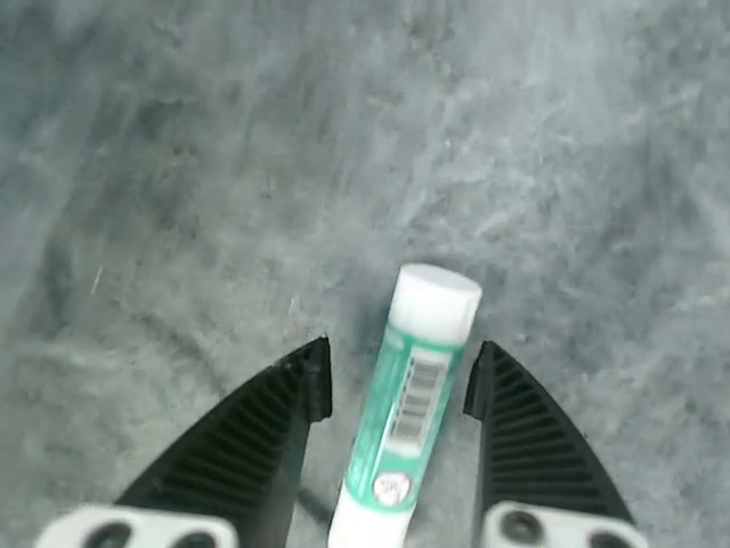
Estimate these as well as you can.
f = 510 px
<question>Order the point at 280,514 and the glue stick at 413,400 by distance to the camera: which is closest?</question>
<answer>The point at 280,514.</answer>
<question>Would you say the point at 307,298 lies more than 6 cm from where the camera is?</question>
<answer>Yes.</answer>
